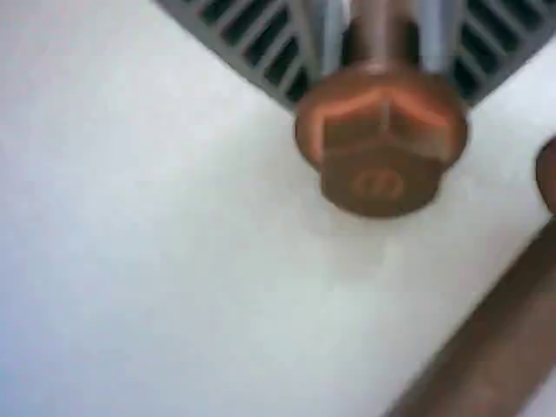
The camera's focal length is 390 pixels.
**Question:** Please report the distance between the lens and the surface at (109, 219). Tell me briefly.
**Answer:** About 14.9 cm from the camera.

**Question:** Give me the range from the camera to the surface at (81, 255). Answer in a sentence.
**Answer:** The surface at (81, 255) sits about 15.8 cm away.

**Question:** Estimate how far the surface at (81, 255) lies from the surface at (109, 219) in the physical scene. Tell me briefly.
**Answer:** Just about 2.3 cm.

